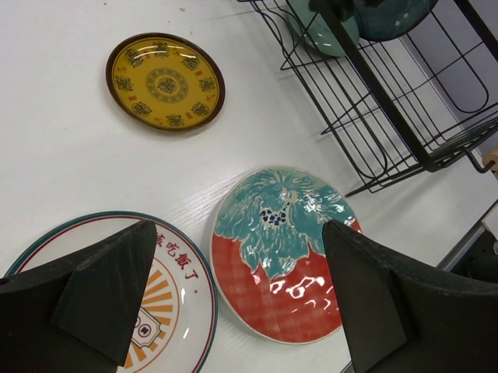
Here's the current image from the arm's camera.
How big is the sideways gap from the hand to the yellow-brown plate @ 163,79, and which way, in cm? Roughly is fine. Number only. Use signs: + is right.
-11
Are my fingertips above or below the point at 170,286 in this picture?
above
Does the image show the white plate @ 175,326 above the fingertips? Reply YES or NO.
NO
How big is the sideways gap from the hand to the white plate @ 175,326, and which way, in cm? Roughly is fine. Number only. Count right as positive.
-7
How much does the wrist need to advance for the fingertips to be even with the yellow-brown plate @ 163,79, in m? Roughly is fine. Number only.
0.29
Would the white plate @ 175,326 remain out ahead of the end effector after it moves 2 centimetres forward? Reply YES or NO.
NO
